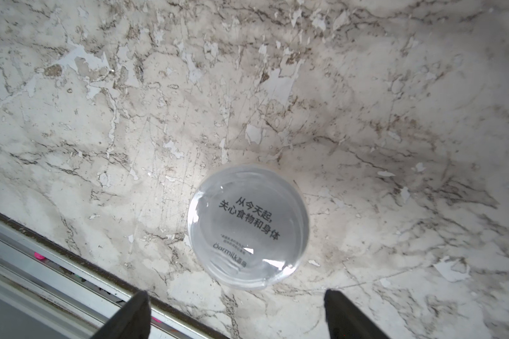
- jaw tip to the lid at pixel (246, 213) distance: 4.6 cm
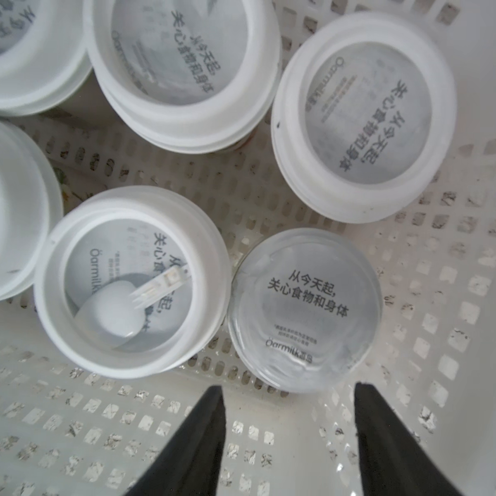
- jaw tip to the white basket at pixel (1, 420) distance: 14.6 cm
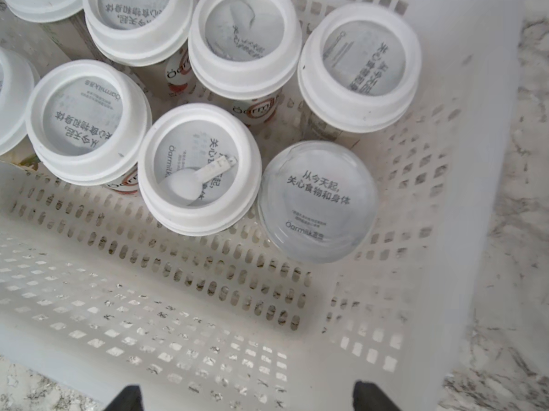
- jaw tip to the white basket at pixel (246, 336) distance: 12.7 cm
